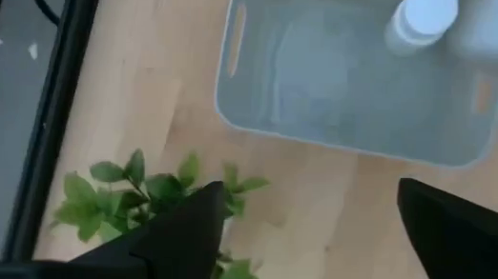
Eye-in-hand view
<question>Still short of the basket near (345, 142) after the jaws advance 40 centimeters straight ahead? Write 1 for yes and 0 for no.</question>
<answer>0</answer>
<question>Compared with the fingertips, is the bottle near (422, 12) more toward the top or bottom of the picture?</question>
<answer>top</answer>
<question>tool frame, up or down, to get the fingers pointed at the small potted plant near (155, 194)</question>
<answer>down</answer>
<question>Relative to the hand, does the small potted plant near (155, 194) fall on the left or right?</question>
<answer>left</answer>
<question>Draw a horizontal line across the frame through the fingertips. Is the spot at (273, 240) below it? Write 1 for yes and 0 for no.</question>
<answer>1</answer>
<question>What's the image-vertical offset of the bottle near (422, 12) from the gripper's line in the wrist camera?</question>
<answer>6.3 centimeters up</answer>
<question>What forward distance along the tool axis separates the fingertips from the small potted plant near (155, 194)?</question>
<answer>approximately 7.8 centimeters</answer>
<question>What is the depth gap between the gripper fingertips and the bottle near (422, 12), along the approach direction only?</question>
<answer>approximately 14.0 centimeters</answer>
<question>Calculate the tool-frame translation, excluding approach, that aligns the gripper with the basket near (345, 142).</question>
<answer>5.1 centimeters to the right, 5.2 centimeters down</answer>
